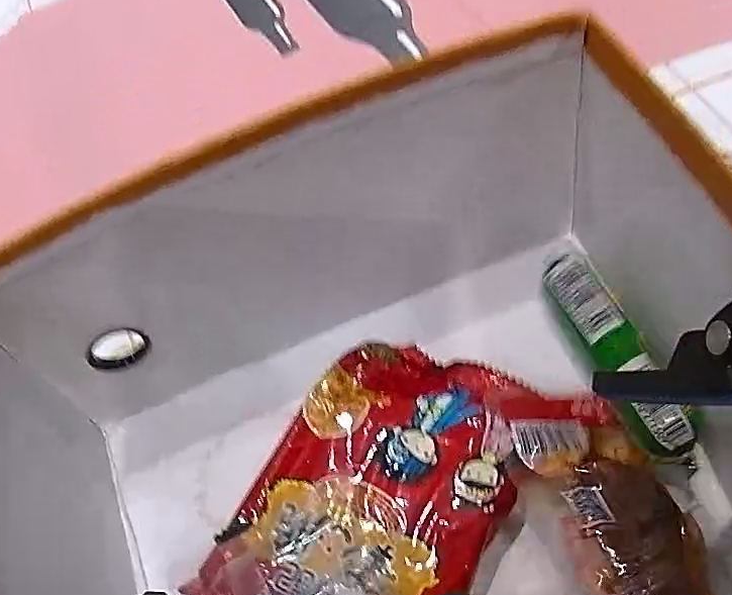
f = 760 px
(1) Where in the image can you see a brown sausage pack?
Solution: (632, 532)
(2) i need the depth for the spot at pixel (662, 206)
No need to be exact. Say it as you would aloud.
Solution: Twenty-one centimetres
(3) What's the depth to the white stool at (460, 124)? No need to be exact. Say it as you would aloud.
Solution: White stool not found
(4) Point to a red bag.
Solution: (400, 482)
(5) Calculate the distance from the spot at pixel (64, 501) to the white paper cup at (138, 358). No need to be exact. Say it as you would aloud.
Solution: Not in view
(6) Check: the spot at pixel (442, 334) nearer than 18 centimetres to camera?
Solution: Nope
